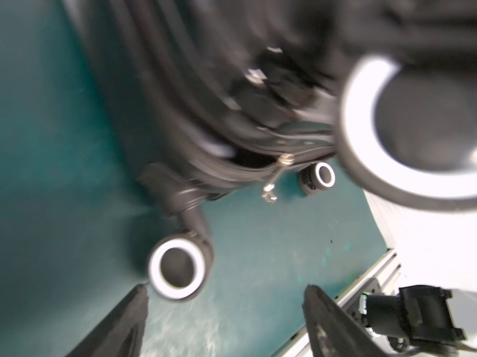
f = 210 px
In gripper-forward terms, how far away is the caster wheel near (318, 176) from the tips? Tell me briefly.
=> Approx. 280 millimetres.
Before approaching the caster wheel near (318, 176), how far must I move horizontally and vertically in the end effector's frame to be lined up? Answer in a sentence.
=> Move the gripper 163 millimetres to the right and 74 millimetres down.
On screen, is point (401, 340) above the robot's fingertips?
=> No.
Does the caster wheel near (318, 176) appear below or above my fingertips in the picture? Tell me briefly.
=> In the picture, the caster wheel near (318, 176) is above the fingertips.
